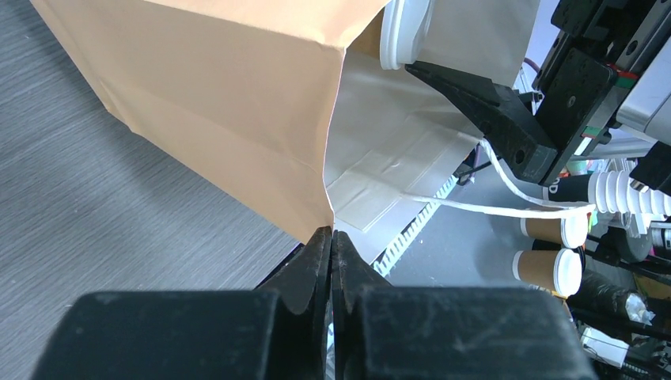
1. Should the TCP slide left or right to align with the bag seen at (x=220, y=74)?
left
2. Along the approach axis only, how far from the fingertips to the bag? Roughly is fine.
33 millimeters
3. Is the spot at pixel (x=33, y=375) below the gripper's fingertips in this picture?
yes
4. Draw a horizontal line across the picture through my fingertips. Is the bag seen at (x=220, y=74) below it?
no
